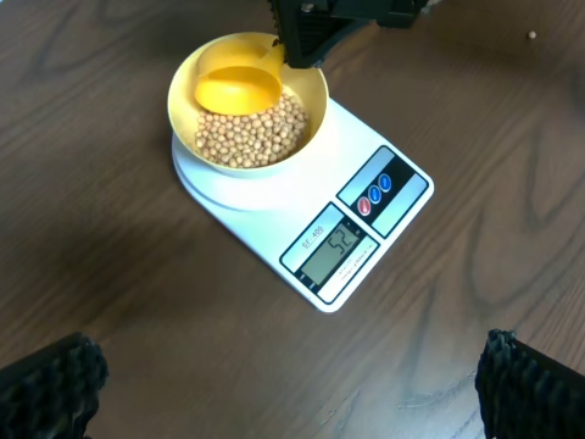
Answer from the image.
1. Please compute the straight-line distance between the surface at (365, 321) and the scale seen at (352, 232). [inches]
2.9
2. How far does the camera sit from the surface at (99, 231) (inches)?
13.5
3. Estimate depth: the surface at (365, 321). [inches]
12.6
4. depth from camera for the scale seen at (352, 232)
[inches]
12.9
